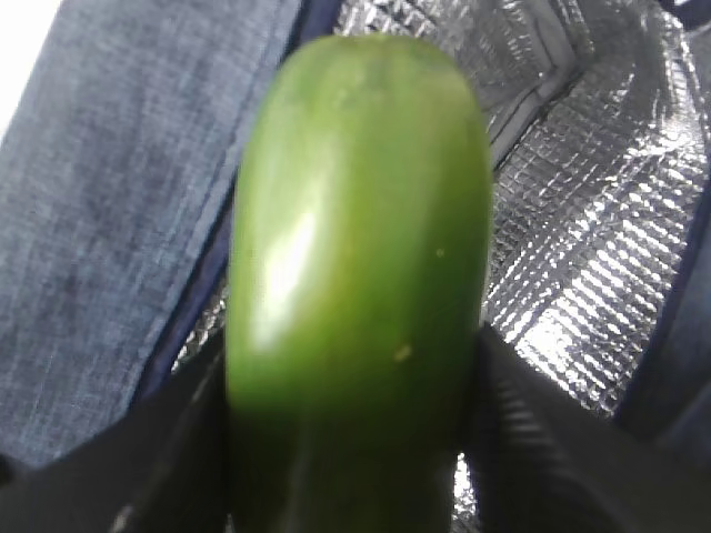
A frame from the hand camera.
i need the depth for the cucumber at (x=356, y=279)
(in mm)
Approximately 80 millimeters
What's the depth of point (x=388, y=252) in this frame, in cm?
Approximately 8.0 centimeters
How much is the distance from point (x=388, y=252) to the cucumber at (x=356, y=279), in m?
Approximately 0.006 meters
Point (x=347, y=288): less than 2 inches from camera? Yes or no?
No
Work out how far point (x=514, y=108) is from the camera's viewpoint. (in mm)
Approximately 264 millimeters
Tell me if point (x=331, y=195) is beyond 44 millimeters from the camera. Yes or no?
Yes
